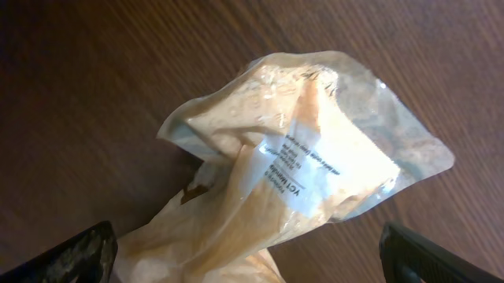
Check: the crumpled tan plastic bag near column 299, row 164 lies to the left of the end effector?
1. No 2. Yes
1.
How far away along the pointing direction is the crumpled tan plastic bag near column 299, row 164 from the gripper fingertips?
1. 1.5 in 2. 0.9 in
2.
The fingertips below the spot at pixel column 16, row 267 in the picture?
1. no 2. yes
1.
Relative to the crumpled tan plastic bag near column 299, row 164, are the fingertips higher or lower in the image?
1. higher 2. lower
2.
